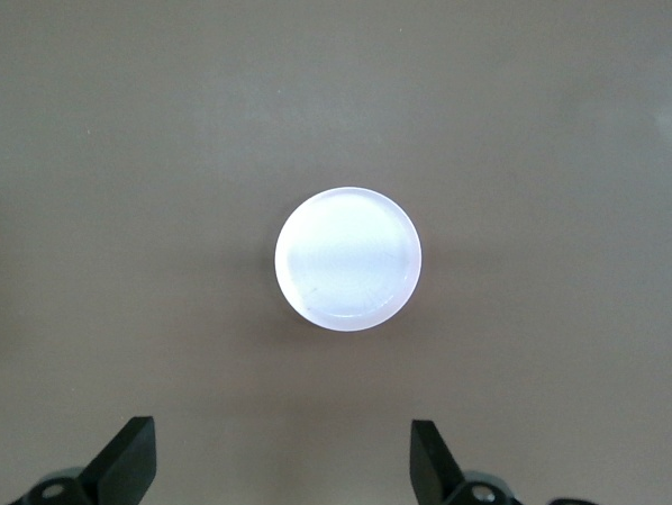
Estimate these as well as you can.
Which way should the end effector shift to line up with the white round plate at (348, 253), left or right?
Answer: right
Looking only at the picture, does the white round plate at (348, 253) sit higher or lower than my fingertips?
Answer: higher
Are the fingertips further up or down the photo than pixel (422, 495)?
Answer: up
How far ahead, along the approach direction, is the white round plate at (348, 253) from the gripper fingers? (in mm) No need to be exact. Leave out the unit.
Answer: 406
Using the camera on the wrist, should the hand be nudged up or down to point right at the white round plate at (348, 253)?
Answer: up
